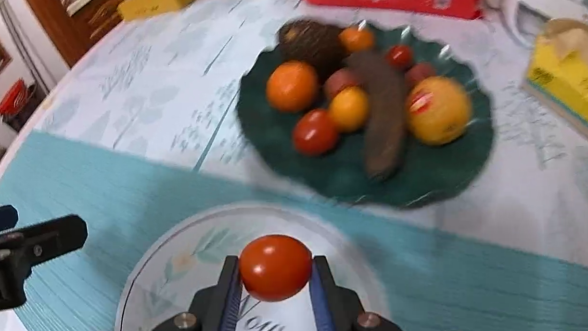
Moving the dark green scalloped plate located at (430, 174) away from the photo's centre by pulling: which side is the puller on, left or right? right
Which image half, left or right, should the arm drop a lid in so it shares a side with the part of the dark green scalloped plate located at (430, 174)? right
